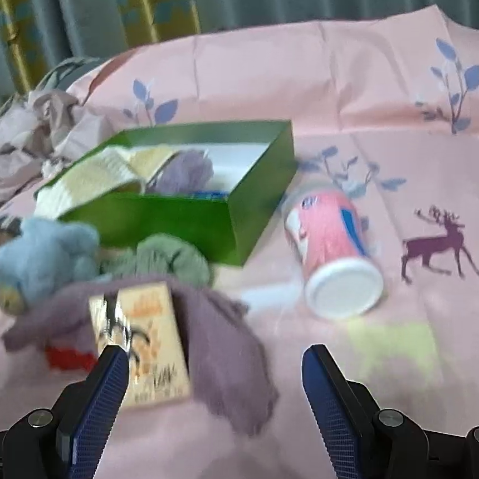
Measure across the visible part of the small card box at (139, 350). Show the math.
Real size ~ 7.4 cm
Endpoints: (126, 289), (152, 405)
Size in pixels = sqrt((152 - 126)**2 + (405 - 289)**2) = 119 px
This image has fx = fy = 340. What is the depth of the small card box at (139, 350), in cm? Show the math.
Depth = focal length * real size / size in pixels = 340 * 7.4 / 119 = 21.1 cm
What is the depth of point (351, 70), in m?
0.503
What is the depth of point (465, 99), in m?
0.431
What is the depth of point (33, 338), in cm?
21.8
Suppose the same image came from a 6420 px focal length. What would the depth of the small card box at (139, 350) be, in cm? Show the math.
Depth = focal length * real size / size in pixels = 6420 * 7.4 / 119 = 399.2 cm
